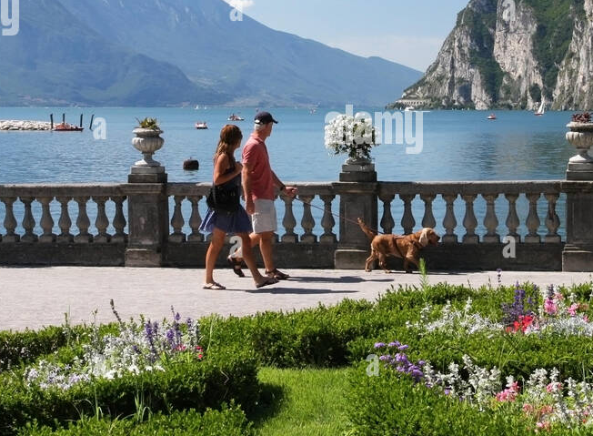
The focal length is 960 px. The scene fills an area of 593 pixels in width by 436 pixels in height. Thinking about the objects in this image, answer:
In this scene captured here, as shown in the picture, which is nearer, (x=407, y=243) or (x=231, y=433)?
(x=231, y=433)

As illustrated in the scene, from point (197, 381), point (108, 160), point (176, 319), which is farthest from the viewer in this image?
point (108, 160)

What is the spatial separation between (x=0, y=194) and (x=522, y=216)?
25291mm

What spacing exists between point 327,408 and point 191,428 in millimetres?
1574

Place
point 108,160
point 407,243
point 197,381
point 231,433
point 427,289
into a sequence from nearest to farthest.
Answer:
point 231,433 → point 197,381 → point 427,289 → point 407,243 → point 108,160

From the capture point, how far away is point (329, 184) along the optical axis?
45.8ft

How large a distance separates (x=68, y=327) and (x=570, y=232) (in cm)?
786

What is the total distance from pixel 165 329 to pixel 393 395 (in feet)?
8.87

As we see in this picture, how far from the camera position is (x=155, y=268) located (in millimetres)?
14402

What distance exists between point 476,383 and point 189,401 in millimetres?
1866

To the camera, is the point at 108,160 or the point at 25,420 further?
the point at 108,160

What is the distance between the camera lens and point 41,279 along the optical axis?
13.4 m

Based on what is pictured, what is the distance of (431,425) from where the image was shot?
5.05 metres

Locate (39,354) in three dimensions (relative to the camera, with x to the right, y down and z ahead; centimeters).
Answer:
(-206, 109, 803)

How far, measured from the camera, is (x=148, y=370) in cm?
655

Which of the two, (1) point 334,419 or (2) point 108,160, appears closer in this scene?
(1) point 334,419

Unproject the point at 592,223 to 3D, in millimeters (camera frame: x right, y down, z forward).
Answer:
(4152, 82, 13284)

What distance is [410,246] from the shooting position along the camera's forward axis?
519 inches

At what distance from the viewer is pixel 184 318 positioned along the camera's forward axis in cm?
1003

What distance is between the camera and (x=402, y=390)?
5.71 metres

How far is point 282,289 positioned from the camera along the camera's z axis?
481 inches

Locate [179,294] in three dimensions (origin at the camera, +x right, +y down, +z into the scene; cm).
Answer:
(-141, 92, 1196)

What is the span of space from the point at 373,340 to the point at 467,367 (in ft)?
4.31
